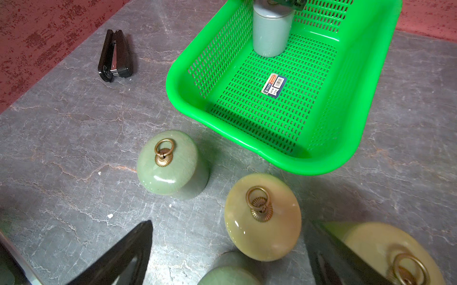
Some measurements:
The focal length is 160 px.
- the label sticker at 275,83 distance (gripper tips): 30.3 cm
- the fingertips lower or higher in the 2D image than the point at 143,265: Higher
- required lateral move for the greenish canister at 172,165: Left
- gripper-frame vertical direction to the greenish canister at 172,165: Down
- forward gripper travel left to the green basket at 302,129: 20.5 cm
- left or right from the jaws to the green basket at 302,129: Right
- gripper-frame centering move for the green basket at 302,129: 13.6 cm right; 2.5 cm down
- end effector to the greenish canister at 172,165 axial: 9.5 cm
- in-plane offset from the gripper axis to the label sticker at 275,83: 10.0 cm right; 3.7 cm up
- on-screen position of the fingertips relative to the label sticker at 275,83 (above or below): Below
